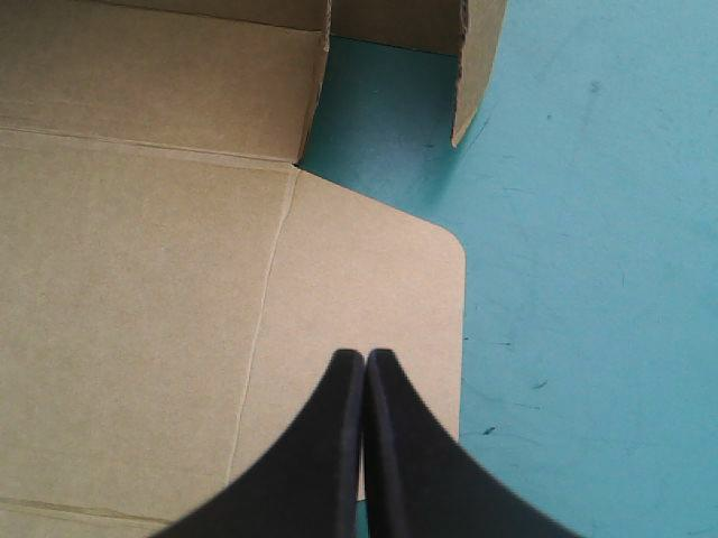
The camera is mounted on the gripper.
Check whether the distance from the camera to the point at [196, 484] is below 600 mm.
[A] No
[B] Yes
B
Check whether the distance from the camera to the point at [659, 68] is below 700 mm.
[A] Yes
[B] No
A
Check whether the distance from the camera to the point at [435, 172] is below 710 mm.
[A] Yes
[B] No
A
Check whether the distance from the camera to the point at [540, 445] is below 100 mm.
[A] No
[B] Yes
A
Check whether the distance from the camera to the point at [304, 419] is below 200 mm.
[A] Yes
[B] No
A
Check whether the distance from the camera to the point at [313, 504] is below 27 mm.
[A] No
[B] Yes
A
